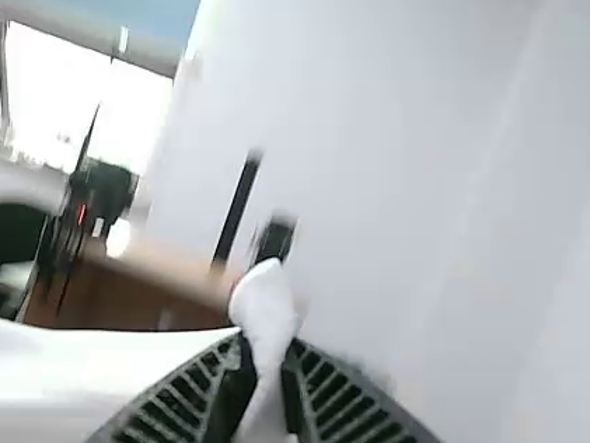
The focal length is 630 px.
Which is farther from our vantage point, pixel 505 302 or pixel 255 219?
pixel 255 219

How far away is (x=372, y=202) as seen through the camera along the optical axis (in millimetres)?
1599

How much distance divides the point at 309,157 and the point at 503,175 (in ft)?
1.568

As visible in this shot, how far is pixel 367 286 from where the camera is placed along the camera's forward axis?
1.602 meters

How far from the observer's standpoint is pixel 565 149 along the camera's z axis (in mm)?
1400

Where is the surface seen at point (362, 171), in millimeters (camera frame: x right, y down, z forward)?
(169, -125, 1604)

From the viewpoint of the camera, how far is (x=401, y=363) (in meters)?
1.566

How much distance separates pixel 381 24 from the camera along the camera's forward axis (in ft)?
5.233

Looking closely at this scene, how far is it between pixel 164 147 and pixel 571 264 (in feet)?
3.452

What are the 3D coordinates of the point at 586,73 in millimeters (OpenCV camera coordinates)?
(632, -320, 1396)

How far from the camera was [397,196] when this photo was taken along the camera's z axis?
5.198 ft

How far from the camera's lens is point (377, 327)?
159.6cm

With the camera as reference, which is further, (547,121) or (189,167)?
(189,167)

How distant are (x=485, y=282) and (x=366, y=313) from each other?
307mm

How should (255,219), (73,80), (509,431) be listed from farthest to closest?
(73,80) > (255,219) > (509,431)

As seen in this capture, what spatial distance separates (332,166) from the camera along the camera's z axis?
1621 mm

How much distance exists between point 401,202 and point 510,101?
13.56 inches

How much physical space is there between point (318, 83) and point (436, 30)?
0.311 m

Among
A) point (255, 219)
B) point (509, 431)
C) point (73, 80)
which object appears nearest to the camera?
point (509, 431)

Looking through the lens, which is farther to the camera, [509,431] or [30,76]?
[30,76]

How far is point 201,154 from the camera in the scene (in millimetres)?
1705

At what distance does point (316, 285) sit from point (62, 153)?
89.3 cm

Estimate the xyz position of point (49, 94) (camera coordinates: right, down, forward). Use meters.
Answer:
(-0.736, -0.379, 1.948)
